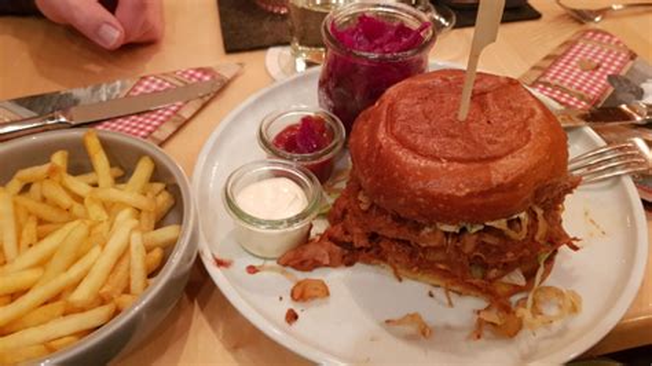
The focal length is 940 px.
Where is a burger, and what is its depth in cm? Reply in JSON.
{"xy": [450, 189], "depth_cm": 46.9}
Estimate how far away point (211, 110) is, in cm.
62.2
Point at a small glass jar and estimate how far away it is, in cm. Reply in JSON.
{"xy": [278, 227], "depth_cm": 50.0}
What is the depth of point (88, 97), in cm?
61.6
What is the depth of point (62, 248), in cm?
45.4
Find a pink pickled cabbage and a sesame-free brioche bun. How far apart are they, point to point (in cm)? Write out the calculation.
Pink pickled cabbage: pixel (367, 73), depth ≈ 56.3 cm
Sesame-free brioche bun: pixel (457, 150), depth ≈ 47.6 cm
Gap in the image plane ≈ 6.4 cm
Depth gap = 56.3 - 47.6 = 8.7 cm
Straight-line distance = √(gap in the image plane² + depth gap²) = √(6.4² + 8.7²) = 10.8 cm
